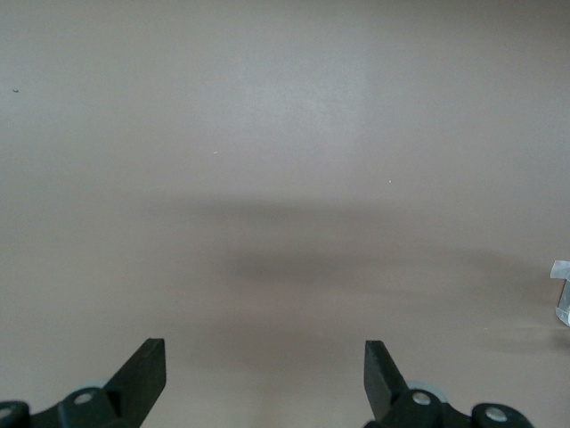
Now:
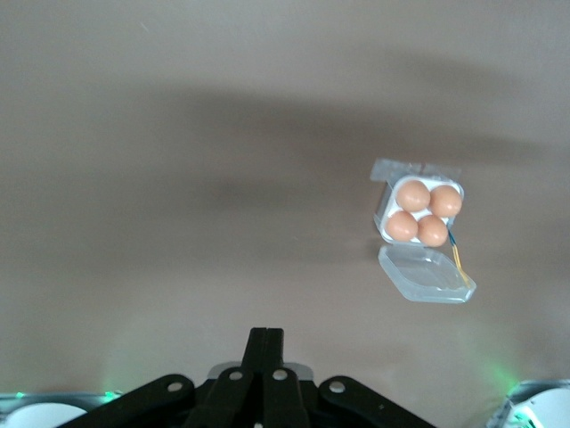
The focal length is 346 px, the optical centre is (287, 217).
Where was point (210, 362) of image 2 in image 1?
out of view
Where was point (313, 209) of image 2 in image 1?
[502, 304]
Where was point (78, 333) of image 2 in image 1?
[298, 413]
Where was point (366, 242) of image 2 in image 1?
[552, 333]
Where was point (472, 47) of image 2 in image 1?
out of view
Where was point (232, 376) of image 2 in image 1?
on the gripper
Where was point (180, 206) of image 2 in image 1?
[396, 302]
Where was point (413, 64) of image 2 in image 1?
out of view
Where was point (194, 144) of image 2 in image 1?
[413, 254]
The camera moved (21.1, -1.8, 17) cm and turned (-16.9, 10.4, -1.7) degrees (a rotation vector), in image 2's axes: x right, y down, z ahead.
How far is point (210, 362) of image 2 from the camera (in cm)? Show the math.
In image 1: out of view, so can't triangulate
Depth: about 59.5 cm
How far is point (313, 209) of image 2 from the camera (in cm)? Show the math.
In image 1: (502, 304)
Lens distortion: small
Without the rotation = (502, 304) rotated by (16.9, -10.4, 1.7) degrees = (417, 202)
Shift in x = 417 - 313 = 104 px
Pixels from centre = 417 - 287 = 130 px
Depth = (focal length * move right - pixels from centre * move ahead) / shift = (346 * 21.1 - 130 * 17) / 104 = (7300.6 - 2210) / 104 = 5090.6 / 104 = 48.9 cm
